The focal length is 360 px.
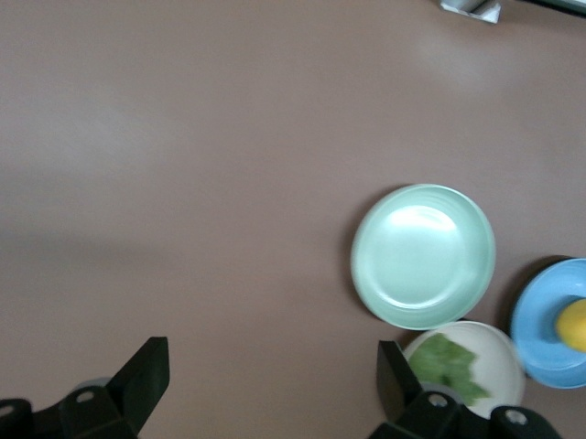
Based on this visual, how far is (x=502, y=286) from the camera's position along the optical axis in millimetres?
519

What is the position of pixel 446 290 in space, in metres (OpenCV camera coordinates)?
(0.212, 0.094, 0.498)

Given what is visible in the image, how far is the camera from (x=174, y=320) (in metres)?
0.46

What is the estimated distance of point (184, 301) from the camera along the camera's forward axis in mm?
462

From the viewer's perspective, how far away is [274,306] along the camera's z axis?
1.568 ft

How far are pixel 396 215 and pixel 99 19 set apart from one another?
0.44 meters

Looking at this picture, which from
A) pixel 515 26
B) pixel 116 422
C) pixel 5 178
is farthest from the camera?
pixel 515 26

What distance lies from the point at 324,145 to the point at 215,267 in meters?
0.21

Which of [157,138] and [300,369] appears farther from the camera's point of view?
[300,369]

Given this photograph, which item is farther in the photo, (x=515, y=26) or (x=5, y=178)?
(x=515, y=26)

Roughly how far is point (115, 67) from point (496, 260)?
1.870 feet

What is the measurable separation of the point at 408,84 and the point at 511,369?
43.1 cm

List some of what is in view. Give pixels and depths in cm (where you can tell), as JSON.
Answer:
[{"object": "lemon", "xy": [574, 324]}, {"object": "lettuce", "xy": [446, 364], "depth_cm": 50.6}]

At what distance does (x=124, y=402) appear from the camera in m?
0.12

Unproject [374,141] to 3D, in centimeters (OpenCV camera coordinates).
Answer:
(10.4, -11.0, 47.2)

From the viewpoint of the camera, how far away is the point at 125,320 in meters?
0.45

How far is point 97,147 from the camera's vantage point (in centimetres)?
42.9

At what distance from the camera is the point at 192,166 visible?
446mm
